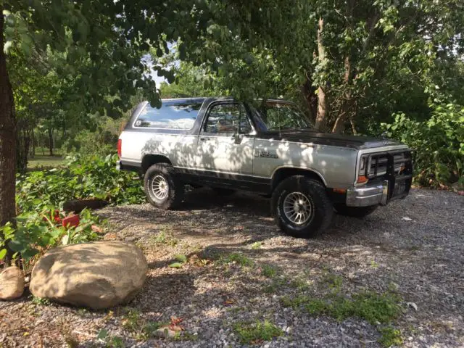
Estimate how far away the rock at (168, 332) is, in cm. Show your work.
Edges: (153, 332), (180, 332)
Real size ≈ 20.6 cm
Apparent size = 180 - 153 = 27 px
Focal length ≈ 400 px
Distance from the camera = focal length × real size / apparent size = 400 × 20.6 / 27 = 305.2 cm
